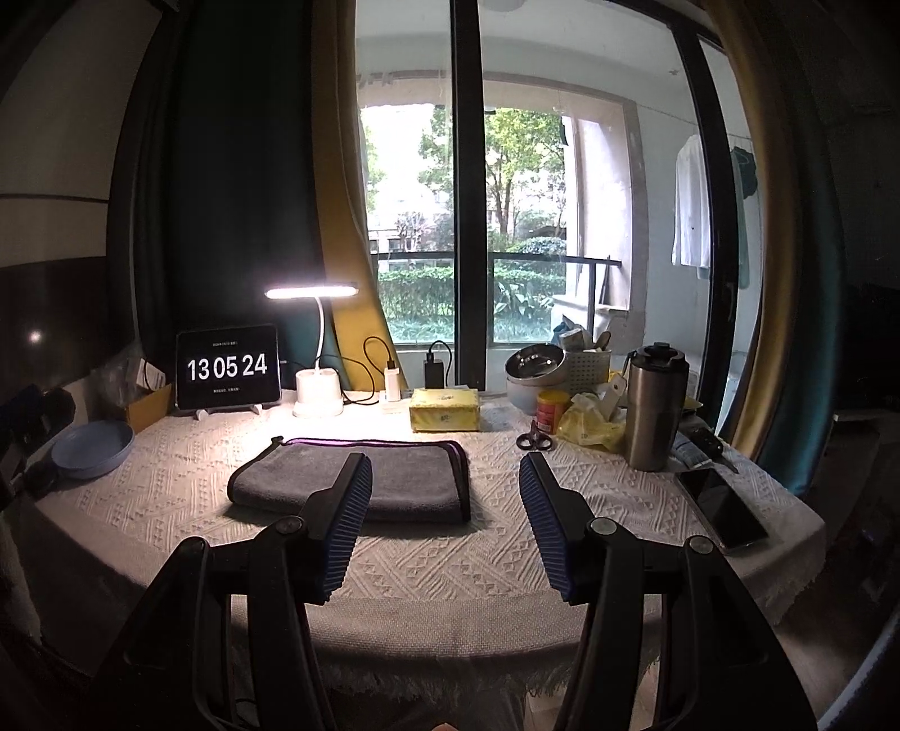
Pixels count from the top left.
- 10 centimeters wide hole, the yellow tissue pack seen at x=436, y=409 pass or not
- Yes
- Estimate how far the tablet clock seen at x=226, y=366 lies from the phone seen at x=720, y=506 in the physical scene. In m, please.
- Around 0.901 meters, point to point.
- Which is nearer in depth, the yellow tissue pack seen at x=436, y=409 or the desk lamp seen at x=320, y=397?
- The yellow tissue pack is closer to the camera.
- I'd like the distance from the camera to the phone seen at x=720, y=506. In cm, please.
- Somewhere near 30.0 centimeters.
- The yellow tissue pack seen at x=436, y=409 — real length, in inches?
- It's 4.7 inches long.
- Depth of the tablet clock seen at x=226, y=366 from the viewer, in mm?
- Looks like 647 millimeters.
